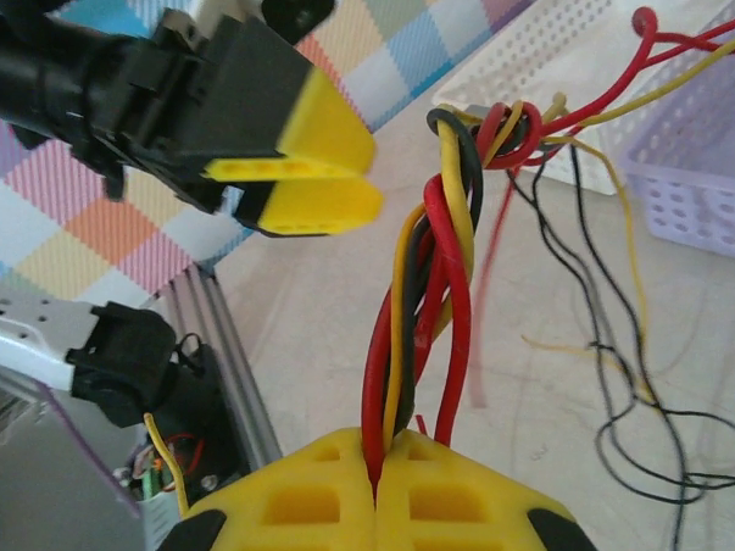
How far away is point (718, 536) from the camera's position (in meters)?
0.24

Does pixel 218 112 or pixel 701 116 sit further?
pixel 701 116

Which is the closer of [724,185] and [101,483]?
[724,185]

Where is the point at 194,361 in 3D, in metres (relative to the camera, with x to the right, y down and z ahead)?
(-0.198, 0.098, 0.546)

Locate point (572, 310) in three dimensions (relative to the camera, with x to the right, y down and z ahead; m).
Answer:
(0.155, 0.026, 0.361)

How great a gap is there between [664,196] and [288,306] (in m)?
0.38

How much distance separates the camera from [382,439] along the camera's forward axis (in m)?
0.08

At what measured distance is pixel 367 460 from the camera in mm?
78

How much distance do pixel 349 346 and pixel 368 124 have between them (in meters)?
0.44

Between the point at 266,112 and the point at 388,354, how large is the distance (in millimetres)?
115

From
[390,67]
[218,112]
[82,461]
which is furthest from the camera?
[390,67]

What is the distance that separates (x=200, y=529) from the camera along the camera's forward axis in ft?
0.20

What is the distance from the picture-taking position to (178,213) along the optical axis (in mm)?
703

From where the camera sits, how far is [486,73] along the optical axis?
527mm

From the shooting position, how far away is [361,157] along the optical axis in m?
0.18

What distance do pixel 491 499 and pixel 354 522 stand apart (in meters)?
0.02

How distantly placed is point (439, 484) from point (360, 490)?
0.01 metres

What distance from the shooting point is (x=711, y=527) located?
243mm

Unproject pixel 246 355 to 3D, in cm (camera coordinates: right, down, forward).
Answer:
(-13.4, 8.9, 53.0)

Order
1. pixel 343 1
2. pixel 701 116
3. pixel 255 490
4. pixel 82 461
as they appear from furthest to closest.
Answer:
1. pixel 343 1
2. pixel 82 461
3. pixel 701 116
4. pixel 255 490

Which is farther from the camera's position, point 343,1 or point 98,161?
point 343,1

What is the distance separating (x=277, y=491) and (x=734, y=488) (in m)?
0.28

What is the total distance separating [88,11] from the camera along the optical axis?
55.1 centimetres
